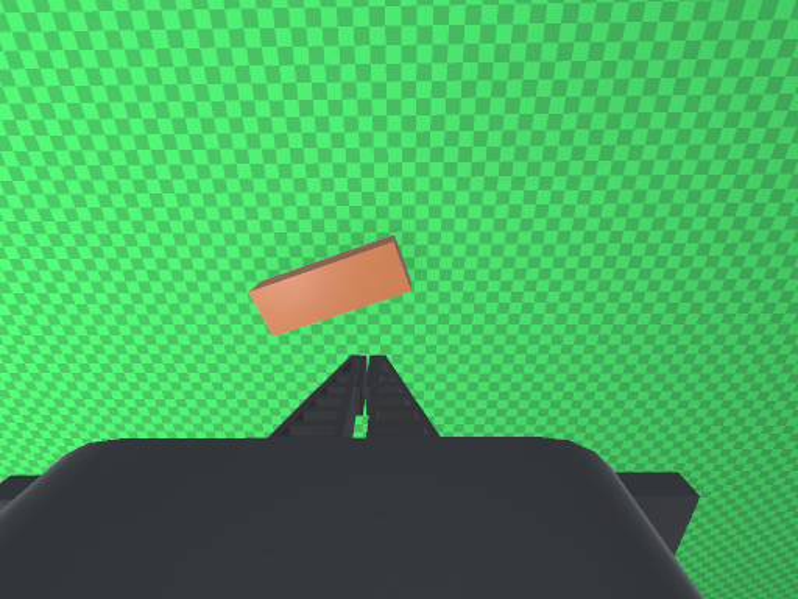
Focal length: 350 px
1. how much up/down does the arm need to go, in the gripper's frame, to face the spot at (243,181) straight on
5.2 cm up
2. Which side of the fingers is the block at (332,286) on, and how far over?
3.3 cm left
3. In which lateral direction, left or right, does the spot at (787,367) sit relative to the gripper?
right
